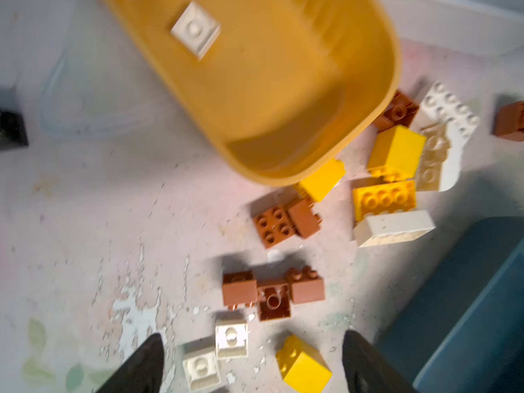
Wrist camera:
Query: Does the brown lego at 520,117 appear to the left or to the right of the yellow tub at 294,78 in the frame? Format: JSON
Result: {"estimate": "right"}
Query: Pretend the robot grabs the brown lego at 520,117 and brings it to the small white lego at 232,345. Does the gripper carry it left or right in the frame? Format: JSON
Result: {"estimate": "left"}
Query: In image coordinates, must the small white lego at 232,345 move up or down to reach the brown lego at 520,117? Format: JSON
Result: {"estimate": "up"}
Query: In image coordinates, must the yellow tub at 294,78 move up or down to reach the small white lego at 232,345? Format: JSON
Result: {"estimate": "down"}
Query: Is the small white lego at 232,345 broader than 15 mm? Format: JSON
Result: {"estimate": true}
